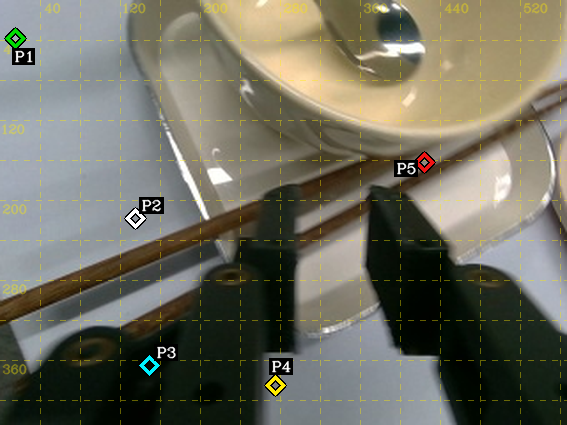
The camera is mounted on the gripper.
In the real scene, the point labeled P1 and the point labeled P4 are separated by 17.0 cm, point to point.
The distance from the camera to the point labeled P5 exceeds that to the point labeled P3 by 10.4 cm.
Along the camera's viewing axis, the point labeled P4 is 14.7 cm out.
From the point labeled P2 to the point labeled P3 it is 9.3 cm.
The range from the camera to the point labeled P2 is 15.0 cm.
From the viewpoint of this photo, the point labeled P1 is 15.4 cm away.
